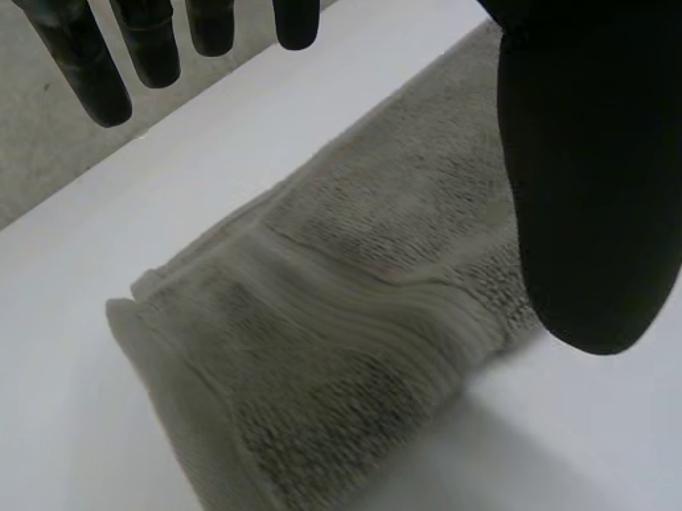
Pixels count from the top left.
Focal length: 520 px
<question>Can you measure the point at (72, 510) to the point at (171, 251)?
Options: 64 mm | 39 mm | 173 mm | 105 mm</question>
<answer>173 mm</answer>
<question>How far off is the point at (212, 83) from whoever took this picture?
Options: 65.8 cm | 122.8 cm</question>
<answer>65.8 cm</answer>
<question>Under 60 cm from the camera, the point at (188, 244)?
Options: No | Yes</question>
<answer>Yes</answer>
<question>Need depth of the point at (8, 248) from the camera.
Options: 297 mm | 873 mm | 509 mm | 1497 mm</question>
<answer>509 mm</answer>
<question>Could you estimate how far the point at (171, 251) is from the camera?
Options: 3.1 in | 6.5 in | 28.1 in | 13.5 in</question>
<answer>13.5 in</answer>
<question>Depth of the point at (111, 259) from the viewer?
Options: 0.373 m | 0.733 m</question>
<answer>0.373 m</answer>
